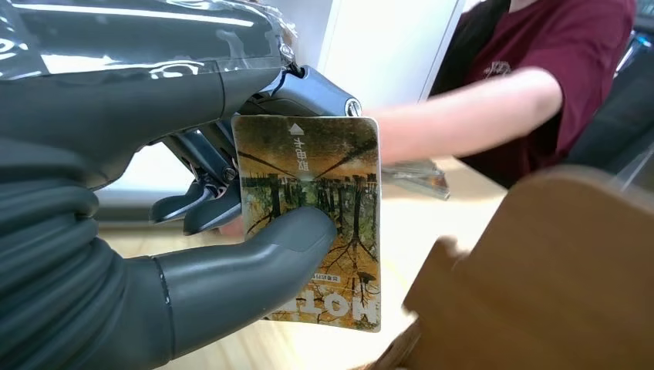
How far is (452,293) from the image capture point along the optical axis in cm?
6.6

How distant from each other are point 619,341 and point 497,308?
1.7 cm

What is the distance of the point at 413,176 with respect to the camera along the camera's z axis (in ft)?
1.159

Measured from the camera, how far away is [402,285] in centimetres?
22.0

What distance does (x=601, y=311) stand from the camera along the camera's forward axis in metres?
0.047

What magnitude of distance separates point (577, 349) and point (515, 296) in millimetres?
10

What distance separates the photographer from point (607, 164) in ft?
1.832

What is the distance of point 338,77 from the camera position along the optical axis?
0.409 m

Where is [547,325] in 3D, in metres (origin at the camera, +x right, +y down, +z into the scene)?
(0.035, 0.022, 0.053)

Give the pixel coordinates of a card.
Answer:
[356, 216]

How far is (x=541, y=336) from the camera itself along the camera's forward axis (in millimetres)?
53

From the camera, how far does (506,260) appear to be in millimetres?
57

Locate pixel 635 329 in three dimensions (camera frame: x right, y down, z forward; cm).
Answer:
(4.1, 1.9, 4.4)
